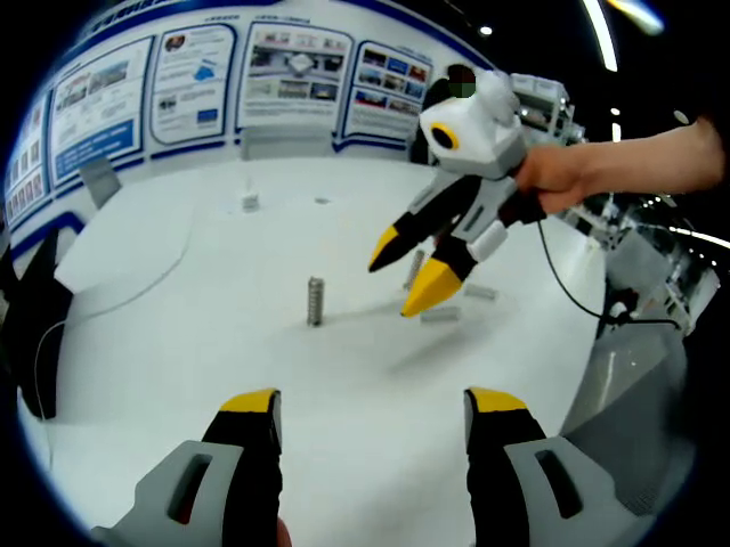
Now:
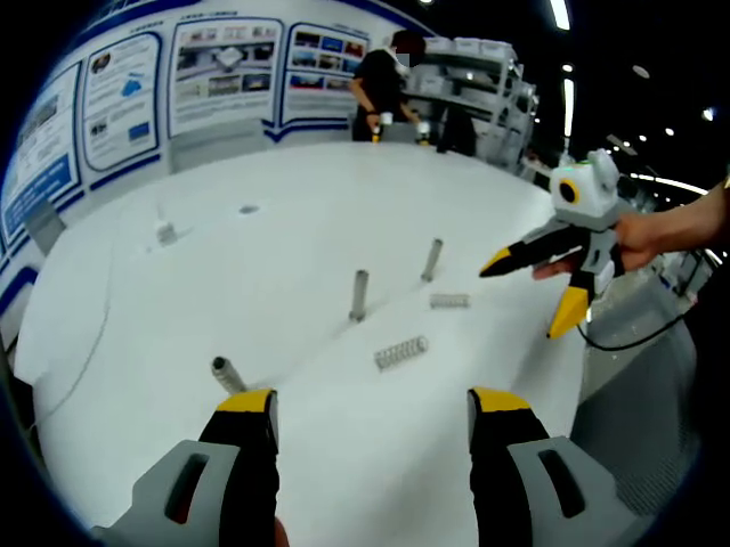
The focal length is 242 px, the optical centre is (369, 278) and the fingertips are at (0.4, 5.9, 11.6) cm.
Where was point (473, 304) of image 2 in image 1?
[498, 299]
